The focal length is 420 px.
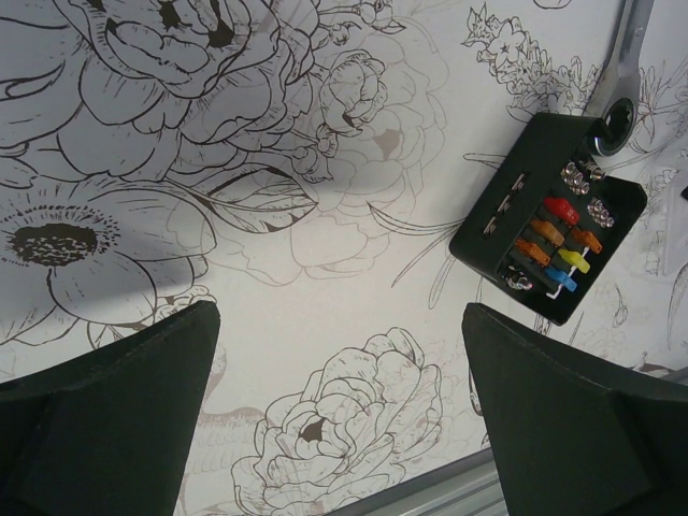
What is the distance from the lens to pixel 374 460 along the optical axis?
26.3cm

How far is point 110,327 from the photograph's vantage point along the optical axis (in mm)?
155

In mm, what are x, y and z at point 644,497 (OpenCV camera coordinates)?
(44, 35, 62)

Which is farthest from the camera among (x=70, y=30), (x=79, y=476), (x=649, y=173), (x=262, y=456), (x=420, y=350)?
(x=649, y=173)

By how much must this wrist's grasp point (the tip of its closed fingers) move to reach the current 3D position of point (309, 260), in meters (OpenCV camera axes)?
(-0.009, -0.017, 0.035)

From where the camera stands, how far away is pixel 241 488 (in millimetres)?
218

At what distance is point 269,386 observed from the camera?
20.1 cm

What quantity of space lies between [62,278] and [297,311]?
9.1cm

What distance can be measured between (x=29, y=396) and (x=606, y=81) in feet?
0.919

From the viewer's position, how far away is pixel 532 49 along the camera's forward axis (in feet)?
0.651

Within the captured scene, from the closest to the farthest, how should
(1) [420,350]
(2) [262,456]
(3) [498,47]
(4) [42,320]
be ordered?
(4) [42,320]
(3) [498,47]
(2) [262,456]
(1) [420,350]

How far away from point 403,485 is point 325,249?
20.1cm

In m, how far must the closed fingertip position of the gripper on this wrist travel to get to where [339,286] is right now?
0.048

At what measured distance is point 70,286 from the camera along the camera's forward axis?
0.469 feet

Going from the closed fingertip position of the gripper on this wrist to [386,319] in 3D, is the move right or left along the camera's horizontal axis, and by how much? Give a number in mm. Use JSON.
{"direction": "right", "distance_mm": 28}

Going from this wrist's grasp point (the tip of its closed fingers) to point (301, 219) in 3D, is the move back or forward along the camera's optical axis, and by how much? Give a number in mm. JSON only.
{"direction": "forward", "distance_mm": 25}

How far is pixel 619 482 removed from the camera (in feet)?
0.212

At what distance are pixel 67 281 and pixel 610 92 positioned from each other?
27.3cm

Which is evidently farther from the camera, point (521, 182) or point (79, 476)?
point (521, 182)

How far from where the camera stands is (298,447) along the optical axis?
22.6 centimetres

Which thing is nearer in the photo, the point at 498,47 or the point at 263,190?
the point at 263,190

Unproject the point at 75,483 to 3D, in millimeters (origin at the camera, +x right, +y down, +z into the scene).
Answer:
(-48, 40, 75)

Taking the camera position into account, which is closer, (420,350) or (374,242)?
(374,242)

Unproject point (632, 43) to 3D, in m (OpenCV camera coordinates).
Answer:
(0.153, -0.114, 0.221)

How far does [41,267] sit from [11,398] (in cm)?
8.7

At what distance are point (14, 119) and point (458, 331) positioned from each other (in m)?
0.227

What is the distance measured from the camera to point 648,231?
0.319 meters
